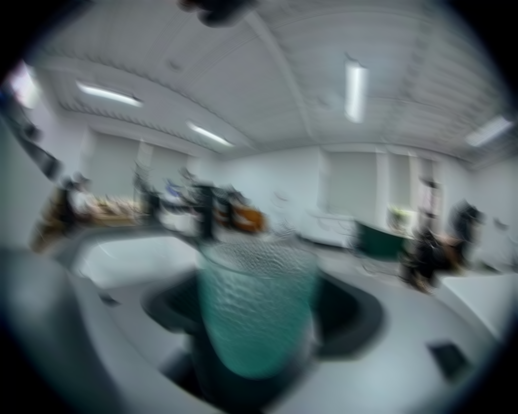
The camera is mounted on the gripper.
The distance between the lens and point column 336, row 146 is 2.75 metres.
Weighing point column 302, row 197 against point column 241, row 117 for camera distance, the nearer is point column 241, row 117.
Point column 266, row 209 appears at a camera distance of 3.77 metres.
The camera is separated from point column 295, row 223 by 3.33 metres.
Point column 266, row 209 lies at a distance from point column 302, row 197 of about 1.16 metres.
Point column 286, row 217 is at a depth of 3.46 metres.
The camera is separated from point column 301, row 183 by 3.27 metres.
